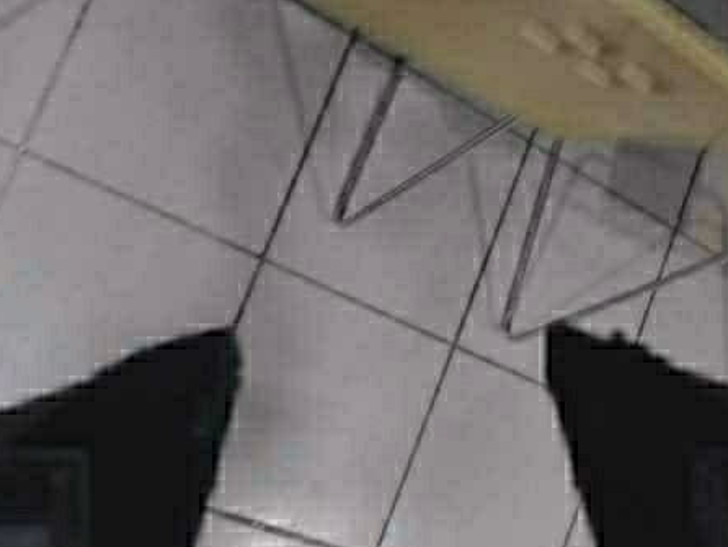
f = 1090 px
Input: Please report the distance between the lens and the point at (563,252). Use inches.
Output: about 54.6 inches
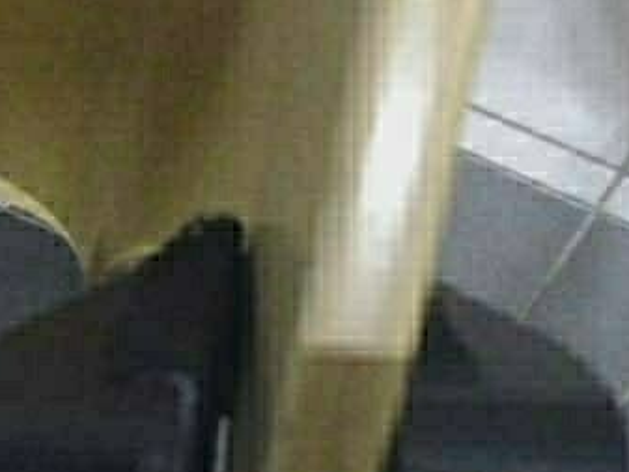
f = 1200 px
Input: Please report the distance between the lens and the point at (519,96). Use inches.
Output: about 35.9 inches
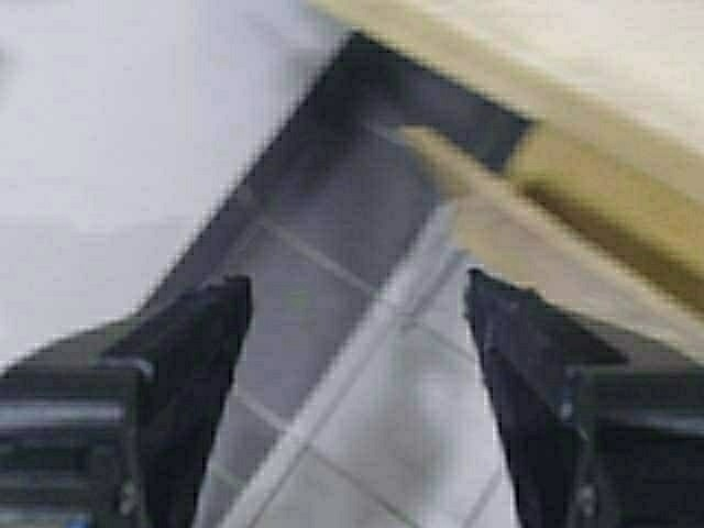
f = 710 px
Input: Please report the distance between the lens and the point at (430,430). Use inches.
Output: about 44.9 inches
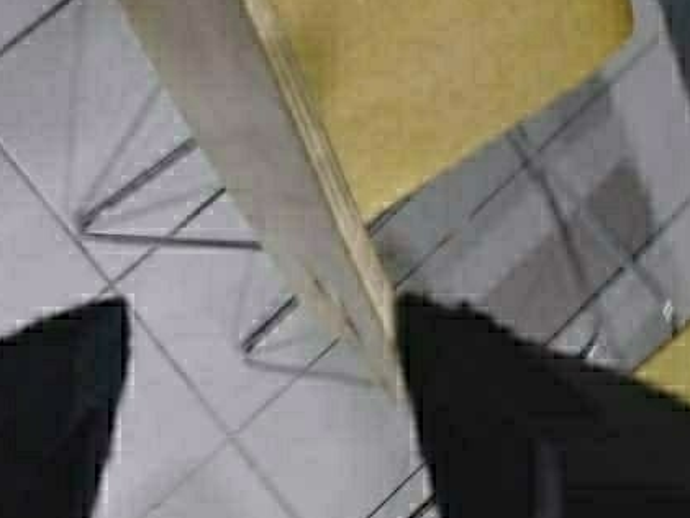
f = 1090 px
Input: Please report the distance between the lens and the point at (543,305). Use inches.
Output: about 60.0 inches
